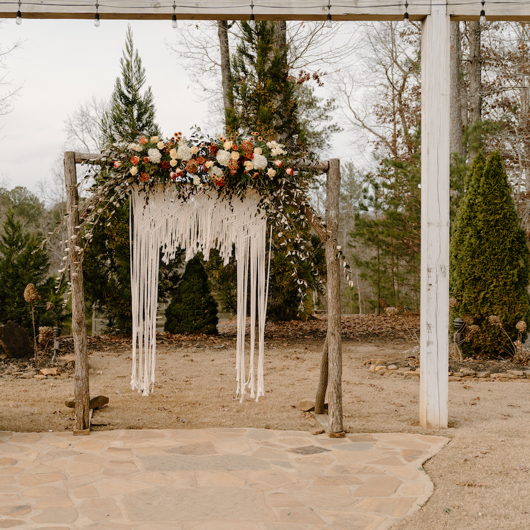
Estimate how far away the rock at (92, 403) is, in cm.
453.5
